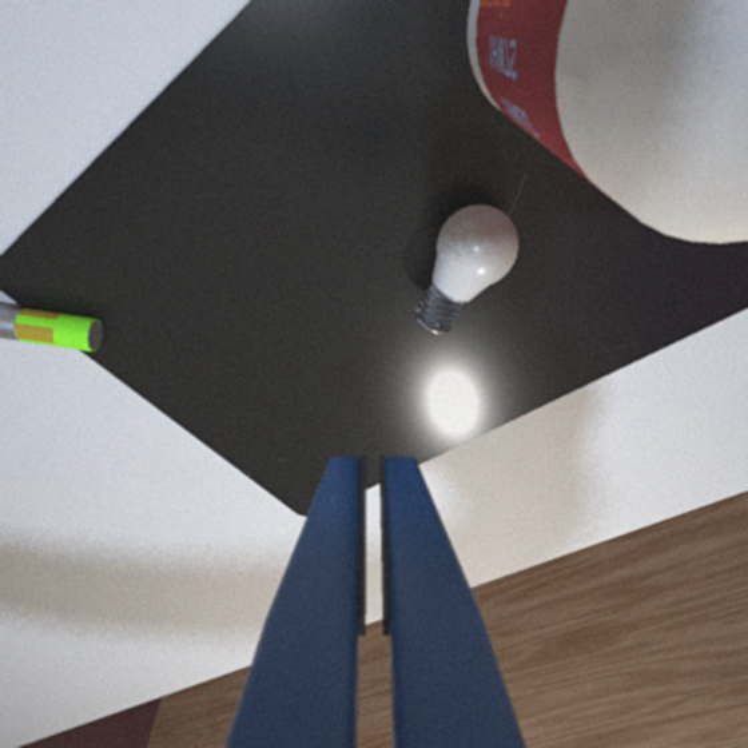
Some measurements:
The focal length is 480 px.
Question: Relative to where the hand is now, is the bulb at <466, 263> left or right?
Answer: right

Question: is the battery at <50, 329> on the gripper's right side
(Y/N)
Answer: N

Question: Which way is the bottle at <631, 99>, left or right of the gripper jaws?
Answer: right

Question: How far ahead of the fingertips is the battery at <50, 329>, measured along the gripper's pointing direction? Measure in mm. A rough figure will do. Digits only.
Answer: 110

Question: does the gripper's pointing line pass within 10 millimetres of the point at <398, 267>
(Y/N)
Answer: N

